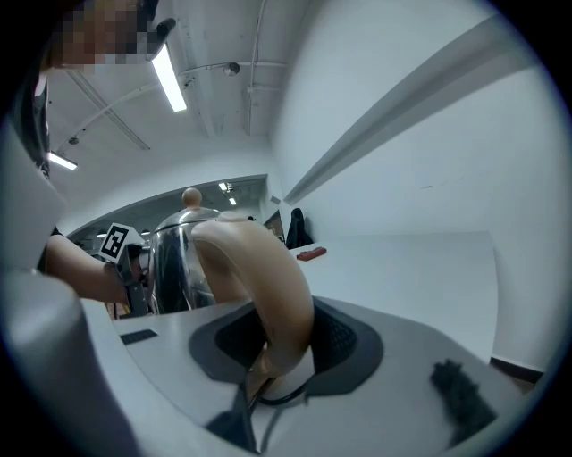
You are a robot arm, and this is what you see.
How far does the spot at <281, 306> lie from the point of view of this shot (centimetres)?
The spot at <281, 306> sits about 7.4 centimetres away.
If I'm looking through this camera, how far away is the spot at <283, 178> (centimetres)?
The depth is 226.0 centimetres.
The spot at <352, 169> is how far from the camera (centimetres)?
The depth is 97.0 centimetres.
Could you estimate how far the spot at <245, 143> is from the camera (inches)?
About 98.7 inches from the camera.
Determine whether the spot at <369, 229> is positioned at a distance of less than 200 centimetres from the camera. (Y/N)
Y.
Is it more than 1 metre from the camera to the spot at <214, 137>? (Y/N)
Y.
